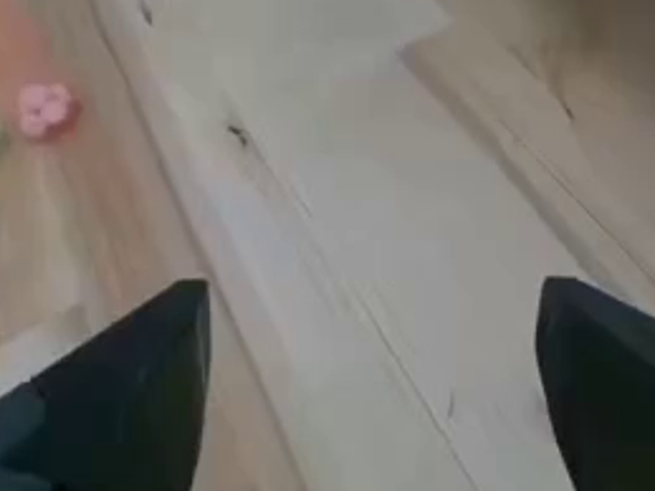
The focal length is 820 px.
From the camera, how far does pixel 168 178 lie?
242 millimetres

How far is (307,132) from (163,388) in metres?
0.162

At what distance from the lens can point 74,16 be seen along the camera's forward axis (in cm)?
30.0

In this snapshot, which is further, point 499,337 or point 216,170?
point 216,170

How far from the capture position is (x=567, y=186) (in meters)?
0.204

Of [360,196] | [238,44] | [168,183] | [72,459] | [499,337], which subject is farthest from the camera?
[238,44]

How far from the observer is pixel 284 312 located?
206 millimetres

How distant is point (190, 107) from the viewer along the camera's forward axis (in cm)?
25.6

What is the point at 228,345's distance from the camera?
205 mm

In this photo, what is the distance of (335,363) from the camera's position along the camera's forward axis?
0.195 metres

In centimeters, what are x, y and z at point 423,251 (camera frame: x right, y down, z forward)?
(2.4, 0.1, 20.5)

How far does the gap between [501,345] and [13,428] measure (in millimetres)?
136

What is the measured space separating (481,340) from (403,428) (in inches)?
1.05

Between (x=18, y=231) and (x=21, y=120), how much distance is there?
0.116ft

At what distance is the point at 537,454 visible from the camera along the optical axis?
17.2 cm

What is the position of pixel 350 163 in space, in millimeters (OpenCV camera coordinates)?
(6, -23, 227)

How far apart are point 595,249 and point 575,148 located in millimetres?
31

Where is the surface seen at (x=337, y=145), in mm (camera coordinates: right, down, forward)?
(3, -29, 231)

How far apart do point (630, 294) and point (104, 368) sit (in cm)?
13.8

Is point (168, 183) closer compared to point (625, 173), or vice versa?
point (625, 173)

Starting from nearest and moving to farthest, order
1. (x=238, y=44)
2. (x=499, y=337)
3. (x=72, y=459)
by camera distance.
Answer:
(x=72, y=459) < (x=499, y=337) < (x=238, y=44)

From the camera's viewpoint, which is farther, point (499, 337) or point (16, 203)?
point (16, 203)

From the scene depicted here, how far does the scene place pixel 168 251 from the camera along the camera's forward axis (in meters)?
0.227
